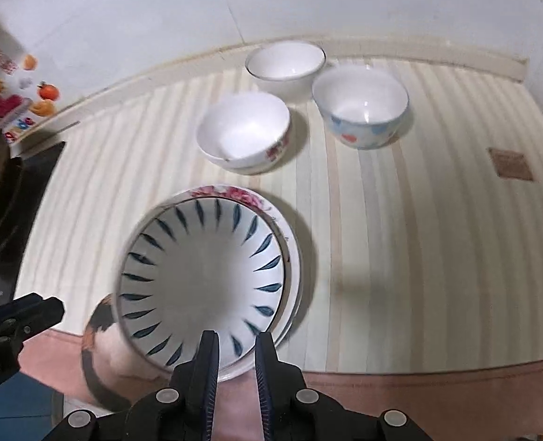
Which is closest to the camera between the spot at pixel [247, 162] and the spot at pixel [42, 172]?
The spot at pixel [247, 162]
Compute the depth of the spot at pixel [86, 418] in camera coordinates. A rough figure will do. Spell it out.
Fifty-one millimetres
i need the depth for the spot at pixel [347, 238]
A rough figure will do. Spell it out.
Three hundred two millimetres
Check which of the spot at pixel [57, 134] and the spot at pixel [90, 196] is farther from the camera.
The spot at pixel [57, 134]
